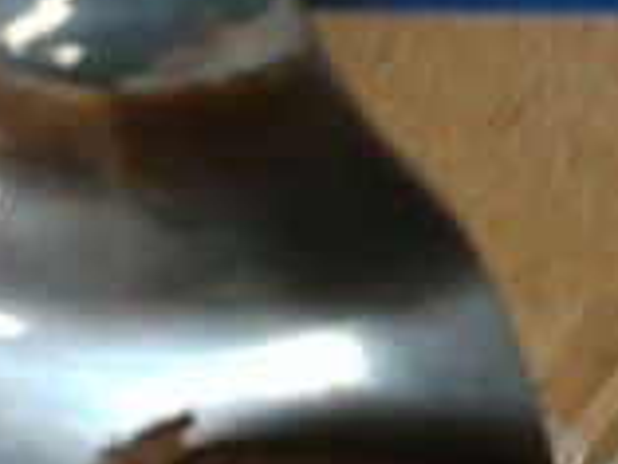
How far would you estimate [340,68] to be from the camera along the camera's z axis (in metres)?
0.247

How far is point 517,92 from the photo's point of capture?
0.817 ft

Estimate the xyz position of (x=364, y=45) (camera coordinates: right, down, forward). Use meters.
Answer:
(0.011, -0.038, 0.245)

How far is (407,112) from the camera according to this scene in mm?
250

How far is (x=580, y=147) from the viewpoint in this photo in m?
0.253

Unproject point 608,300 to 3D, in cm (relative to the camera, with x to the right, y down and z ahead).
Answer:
(6.7, 1.6, 26.6)

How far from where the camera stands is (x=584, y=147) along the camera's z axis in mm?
253

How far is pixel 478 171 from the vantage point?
25.5 centimetres

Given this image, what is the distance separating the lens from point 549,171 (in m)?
0.255

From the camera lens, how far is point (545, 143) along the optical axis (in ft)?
0.830

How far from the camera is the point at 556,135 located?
9.94 inches
